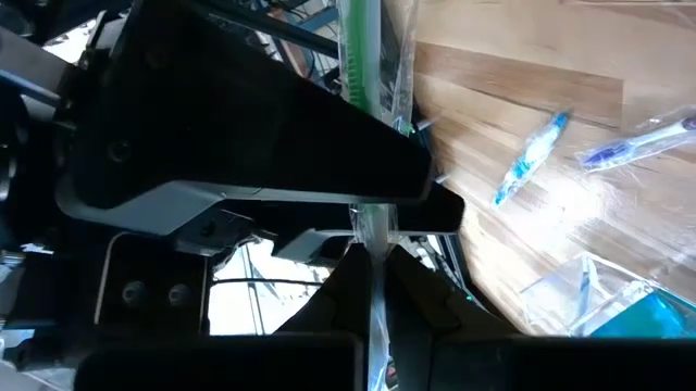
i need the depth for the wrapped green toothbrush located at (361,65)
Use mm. 85
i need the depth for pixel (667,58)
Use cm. 18.0
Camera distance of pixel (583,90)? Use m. 0.238
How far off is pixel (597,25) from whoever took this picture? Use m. 0.204
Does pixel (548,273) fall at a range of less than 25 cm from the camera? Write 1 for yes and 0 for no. 0
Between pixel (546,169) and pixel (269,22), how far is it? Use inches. 13.6
